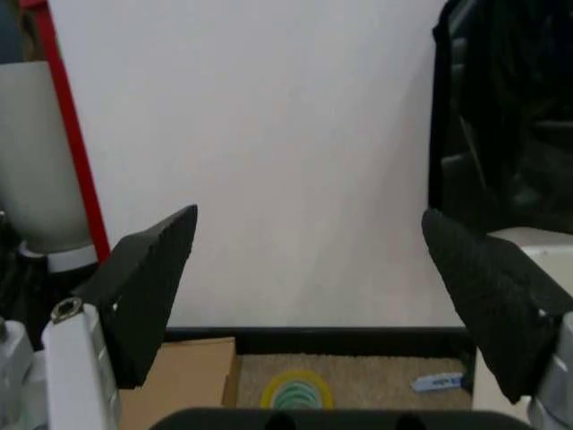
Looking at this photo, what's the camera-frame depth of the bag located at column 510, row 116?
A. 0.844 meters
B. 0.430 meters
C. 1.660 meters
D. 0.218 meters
B.
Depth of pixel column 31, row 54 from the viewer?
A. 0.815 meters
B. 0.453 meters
A.
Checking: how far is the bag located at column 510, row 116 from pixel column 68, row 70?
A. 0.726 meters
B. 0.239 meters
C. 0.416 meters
A.
